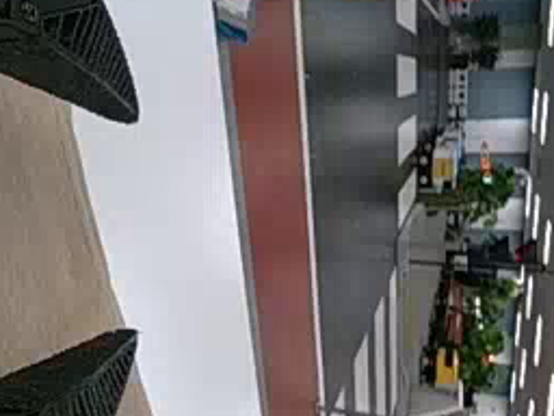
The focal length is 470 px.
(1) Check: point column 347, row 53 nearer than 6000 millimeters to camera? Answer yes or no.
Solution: Yes
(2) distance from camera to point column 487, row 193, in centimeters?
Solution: 846.8 centimeters, roughly.
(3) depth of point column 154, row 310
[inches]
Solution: It's about 15.6 inches away.
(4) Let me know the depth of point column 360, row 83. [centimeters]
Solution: Close to 448.6 centimeters.
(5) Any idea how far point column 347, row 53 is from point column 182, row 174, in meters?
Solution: Somewhere around 3.917 meters.
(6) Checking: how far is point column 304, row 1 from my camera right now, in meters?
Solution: Its depth is about 3.150 meters.
